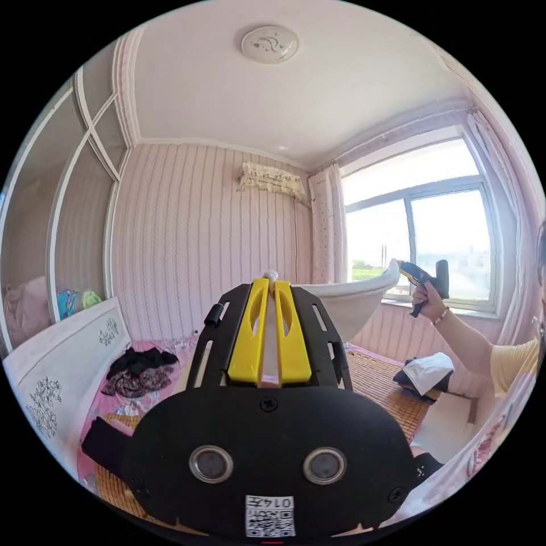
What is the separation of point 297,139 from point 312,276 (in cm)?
227.5

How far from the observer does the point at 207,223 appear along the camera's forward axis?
184.9 centimetres

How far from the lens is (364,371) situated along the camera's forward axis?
3.505 feet

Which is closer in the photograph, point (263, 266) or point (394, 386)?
point (394, 386)

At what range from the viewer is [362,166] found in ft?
6.661

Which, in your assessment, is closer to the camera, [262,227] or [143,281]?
[143,281]

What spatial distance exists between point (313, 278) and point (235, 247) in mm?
1392

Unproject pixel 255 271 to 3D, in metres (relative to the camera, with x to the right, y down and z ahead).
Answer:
(-0.278, -0.110, 2.212)

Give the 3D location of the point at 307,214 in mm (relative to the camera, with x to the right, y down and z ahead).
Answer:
(578, -1145, 2694)

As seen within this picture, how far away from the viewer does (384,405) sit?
26.25 inches

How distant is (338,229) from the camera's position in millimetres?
2242

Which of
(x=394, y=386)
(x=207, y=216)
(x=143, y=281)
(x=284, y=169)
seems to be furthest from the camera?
(x=284, y=169)

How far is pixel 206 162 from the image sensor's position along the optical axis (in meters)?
1.772

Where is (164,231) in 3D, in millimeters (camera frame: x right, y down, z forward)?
(-1308, -555, 1575)

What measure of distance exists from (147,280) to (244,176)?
1837 millimetres

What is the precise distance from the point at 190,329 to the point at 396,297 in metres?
2.607

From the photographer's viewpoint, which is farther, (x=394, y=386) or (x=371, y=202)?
(x=371, y=202)

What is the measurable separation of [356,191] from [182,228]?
2.654m

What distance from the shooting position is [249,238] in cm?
215.1

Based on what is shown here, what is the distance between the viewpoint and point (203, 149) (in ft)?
5.662

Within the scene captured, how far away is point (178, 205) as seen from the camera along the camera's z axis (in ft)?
5.369

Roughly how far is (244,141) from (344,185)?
182.7cm

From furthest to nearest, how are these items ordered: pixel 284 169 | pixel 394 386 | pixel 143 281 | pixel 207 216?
pixel 284 169
pixel 207 216
pixel 143 281
pixel 394 386
